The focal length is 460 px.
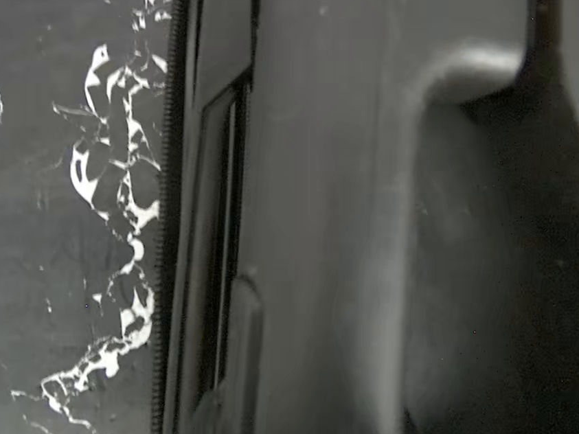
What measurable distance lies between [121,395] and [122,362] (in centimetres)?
1.4

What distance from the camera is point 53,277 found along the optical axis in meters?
0.237

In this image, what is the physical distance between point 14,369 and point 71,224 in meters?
0.067

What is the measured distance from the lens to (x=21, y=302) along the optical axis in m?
0.234

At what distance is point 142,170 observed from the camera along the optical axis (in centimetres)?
24.5

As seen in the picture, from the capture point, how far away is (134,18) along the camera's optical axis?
0.245 metres

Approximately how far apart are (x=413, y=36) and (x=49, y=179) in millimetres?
219

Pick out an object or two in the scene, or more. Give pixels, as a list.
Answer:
- moulded handle (336, 181)

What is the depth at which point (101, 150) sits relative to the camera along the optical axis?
24.1 cm

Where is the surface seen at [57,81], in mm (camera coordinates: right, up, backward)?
(-120, 67, -237)

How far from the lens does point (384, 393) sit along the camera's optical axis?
0.234ft

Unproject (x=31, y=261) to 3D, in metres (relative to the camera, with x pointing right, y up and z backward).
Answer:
(-0.126, -0.019, -0.235)

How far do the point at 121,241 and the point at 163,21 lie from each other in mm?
114

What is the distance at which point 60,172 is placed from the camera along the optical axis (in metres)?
0.237

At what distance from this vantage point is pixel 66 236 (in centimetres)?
23.8

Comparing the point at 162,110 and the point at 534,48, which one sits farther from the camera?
the point at 162,110
